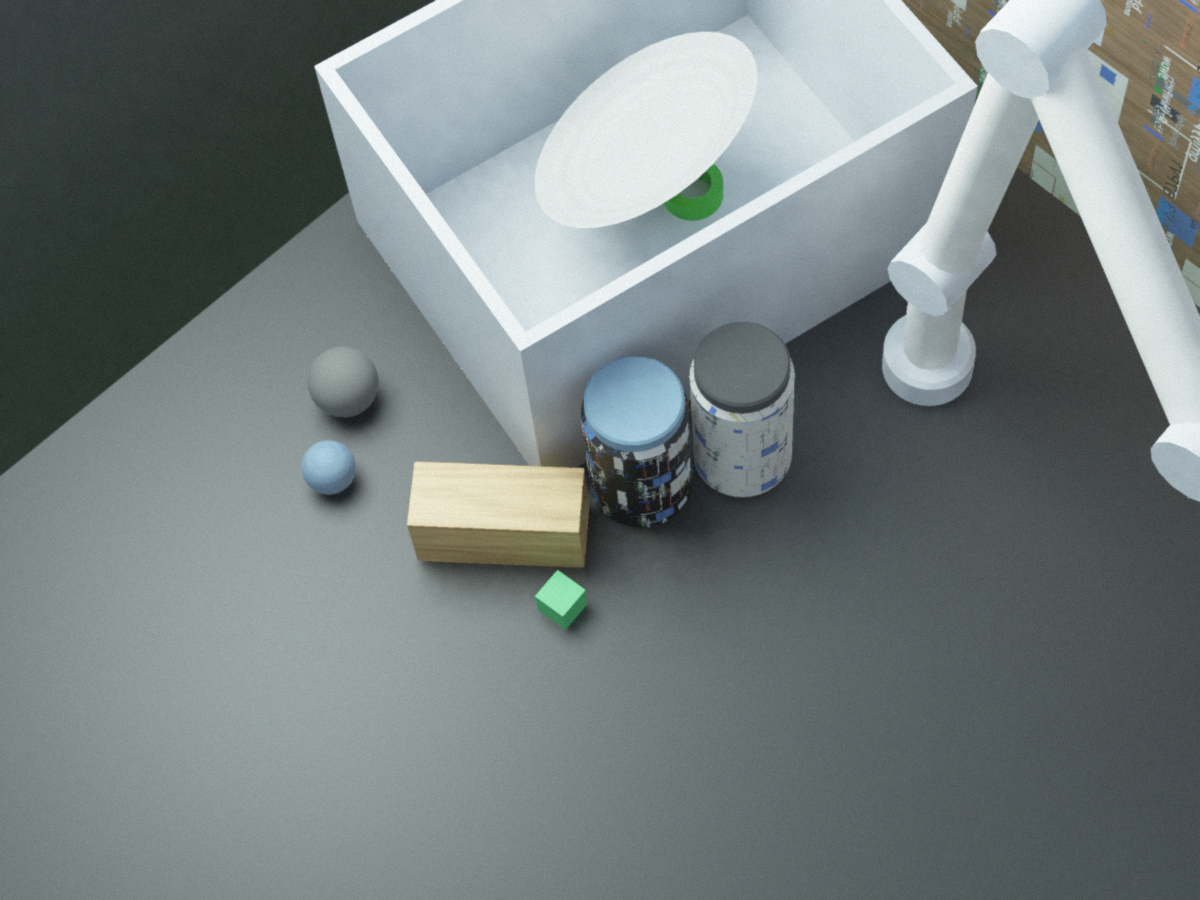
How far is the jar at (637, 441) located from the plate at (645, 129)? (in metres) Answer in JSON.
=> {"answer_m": 0.29}
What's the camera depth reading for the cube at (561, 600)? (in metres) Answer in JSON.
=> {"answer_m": 1.80}
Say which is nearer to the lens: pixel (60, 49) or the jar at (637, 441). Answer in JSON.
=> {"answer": "jar at (637, 441)"}
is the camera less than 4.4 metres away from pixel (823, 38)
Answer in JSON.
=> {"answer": true}
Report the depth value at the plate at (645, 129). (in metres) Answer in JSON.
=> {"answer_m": 1.87}
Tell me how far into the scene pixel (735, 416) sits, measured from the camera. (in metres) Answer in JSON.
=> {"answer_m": 1.74}
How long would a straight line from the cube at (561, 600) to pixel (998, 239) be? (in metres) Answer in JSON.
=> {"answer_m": 0.49}
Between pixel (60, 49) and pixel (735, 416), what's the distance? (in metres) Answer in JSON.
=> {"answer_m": 0.72}
